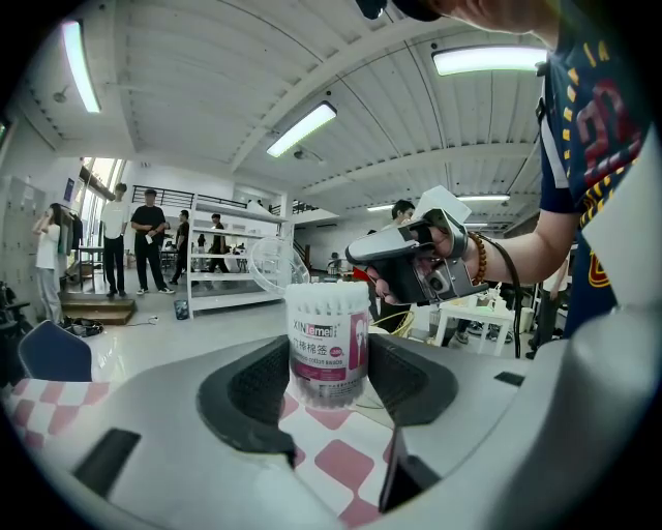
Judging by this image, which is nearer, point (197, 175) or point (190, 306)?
point (190, 306)

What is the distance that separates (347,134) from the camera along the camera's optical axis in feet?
6.28

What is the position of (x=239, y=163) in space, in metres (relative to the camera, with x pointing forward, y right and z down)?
(2.280, -1.587, -1.769)

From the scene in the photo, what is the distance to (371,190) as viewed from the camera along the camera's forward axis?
3853mm

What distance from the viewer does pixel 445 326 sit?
1.07 metres

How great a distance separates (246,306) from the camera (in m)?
2.84

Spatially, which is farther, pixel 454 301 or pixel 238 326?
pixel 238 326

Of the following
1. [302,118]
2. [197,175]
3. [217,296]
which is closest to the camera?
[302,118]

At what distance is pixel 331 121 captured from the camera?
1.68 m

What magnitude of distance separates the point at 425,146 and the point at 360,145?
104.5 centimetres

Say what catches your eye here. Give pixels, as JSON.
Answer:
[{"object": "pink label", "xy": [329, 348]}]

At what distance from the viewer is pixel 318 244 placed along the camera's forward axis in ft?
22.18

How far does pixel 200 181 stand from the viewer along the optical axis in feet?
18.00

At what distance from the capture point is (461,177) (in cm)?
240.8

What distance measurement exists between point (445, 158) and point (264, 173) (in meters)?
3.53

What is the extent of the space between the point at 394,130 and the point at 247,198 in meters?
9.03

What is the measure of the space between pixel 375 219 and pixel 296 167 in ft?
11.81

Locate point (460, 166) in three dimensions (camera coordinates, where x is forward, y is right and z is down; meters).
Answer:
(2.082, 2.418, -1.769)
